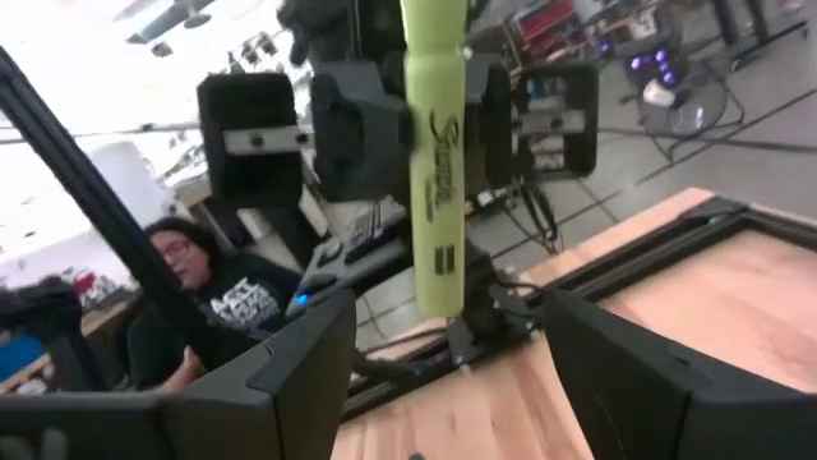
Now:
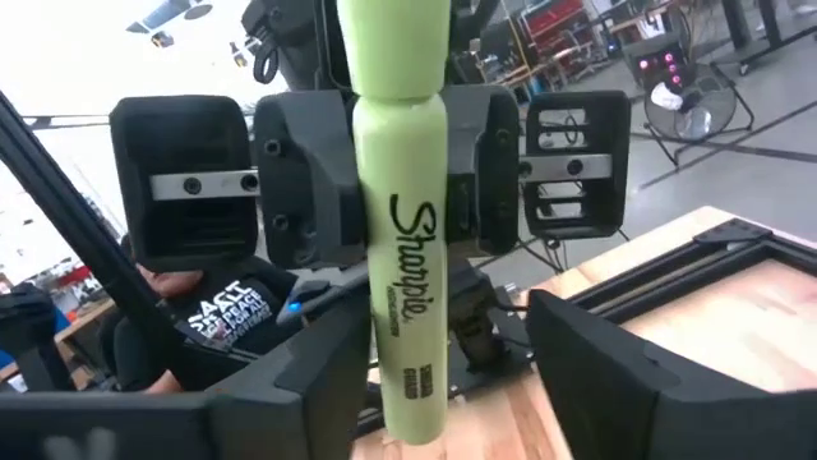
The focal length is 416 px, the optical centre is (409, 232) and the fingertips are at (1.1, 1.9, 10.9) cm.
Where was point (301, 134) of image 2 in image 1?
[345, 89]
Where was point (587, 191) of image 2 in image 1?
[568, 145]
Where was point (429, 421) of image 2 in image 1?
[451, 297]
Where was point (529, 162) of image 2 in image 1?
[520, 120]
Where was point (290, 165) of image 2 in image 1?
[333, 117]
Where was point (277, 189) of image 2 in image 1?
[328, 137]
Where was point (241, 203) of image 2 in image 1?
[290, 154]
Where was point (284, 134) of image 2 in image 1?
[334, 94]
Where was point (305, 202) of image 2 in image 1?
[352, 146]
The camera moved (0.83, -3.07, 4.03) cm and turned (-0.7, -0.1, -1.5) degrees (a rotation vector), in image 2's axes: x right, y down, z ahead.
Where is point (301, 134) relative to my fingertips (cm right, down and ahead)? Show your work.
In image 1: (345, 89)
Lens distortion: small
With the camera's turn undone = (345, 89) rotated by (0.7, 0.1, 1.5) degrees = (349, 82)
Shift in y = 82 - 134 = -52 px
Pixels from centre = 82 - 232 = -150 px
Depth = (focal length × move down - pixels from centre × move ahead) / shift = (416 × (-3.07) - (-150) × 4.03) / (-52) = (-1277.12 - (-604.5)) / (-52) = -672.62 / (-52) = 12.9 cm
Right of the camera = (x - centre x) × depth / focal length = (301 - 409) × 12.9 / 416 = -3.3 cm
Down from the camera = (y - centre y) × depth / focal length = (134 - 232) × 12.9 / 416 = -3.0 cm
From the fingertips = (right, down, depth) - fingertips = (-3.3, -3.0, 12.9) - (1.1, 1.9, 10.9) = (-4.4, -4.9, 2.0) cm
Between the fingers? no
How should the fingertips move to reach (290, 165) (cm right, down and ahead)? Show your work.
In image 1: (333, 117)
Lens distortion: small
With the camera's turn undone = (333, 117) rotated by (0.7, 0.1, 1.5) degrees = (337, 110)
Shift in y = 110 - 165 = -55 px
Pixels from centre = 110 - 232 = -122 px
Depth = (focal length × move down - pixels from centre × move ahead) / shift = (416 × (-3.07) - (-122) × 4.03) / (-55) = (-1277.12 - (-491.66)) / (-55) = -785.46 / (-55) = 14.3 cm
Right of the camera = (x - centre x) × depth / focal length = (290 - 409) × 14.3 / 416 = -4.1 cm
Down from the camera = (y - centre y) × depth / focal length = (165 - 232) × 14.3 / 416 = -2.3 cm
From the fingertips = (right, down, depth) - fingertips = (-4.1, -2.3, 14.3) - (1.1, 1.9, 10.9) = (-5.2, -4.2, 3.4) cm
Between the fingers? no
